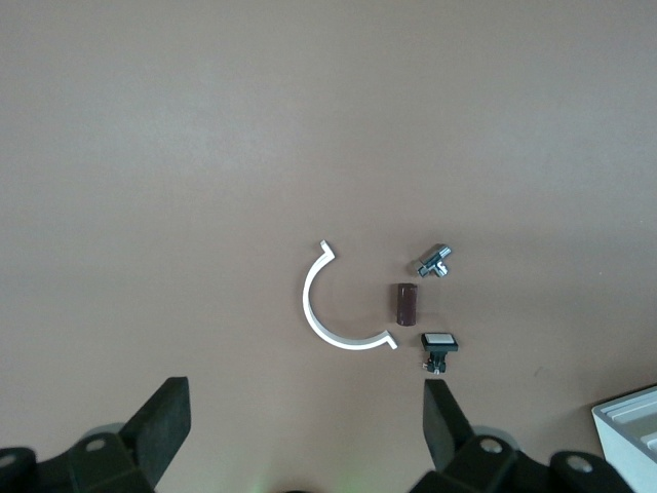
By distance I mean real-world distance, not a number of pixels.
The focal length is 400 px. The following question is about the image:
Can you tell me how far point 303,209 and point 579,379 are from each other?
530mm

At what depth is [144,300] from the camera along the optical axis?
2.042 ft

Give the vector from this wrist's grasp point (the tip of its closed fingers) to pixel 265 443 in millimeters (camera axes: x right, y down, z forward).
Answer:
(-102, 262, 503)

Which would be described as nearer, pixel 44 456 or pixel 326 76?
pixel 326 76

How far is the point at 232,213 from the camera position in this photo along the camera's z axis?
59.9 cm

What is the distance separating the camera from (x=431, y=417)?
0.14 m

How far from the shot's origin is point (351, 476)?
67.9 centimetres

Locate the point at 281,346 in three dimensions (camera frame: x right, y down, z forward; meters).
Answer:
(-0.080, 0.153, 0.637)

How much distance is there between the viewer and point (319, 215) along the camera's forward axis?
600mm

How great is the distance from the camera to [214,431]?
0.66 meters

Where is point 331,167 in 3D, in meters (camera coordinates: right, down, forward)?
(-0.001, -0.122, 0.587)

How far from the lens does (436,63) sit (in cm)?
56.1

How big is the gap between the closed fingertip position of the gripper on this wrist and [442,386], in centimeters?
5.6

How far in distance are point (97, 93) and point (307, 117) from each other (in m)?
0.30

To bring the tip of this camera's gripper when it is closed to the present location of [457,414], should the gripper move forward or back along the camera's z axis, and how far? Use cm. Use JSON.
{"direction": "back", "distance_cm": 4.0}

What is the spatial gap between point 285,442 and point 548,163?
608 millimetres

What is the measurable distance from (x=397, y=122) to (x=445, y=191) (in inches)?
4.84

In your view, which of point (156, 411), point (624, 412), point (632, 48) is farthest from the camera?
point (624, 412)

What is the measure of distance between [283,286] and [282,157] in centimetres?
19.4

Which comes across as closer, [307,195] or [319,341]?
[307,195]

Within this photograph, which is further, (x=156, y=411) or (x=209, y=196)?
(x=209, y=196)

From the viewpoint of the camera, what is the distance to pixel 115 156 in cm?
58.3

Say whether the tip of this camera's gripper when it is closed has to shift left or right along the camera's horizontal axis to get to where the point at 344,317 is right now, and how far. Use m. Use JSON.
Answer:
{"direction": "right", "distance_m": 0.030}

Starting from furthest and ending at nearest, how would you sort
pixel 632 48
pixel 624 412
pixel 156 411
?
pixel 624 412, pixel 632 48, pixel 156 411

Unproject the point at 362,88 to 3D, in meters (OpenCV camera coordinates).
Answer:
(0.044, -0.231, 0.567)

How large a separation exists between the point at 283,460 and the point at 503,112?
65.6 cm

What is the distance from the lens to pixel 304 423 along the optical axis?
0.66 m
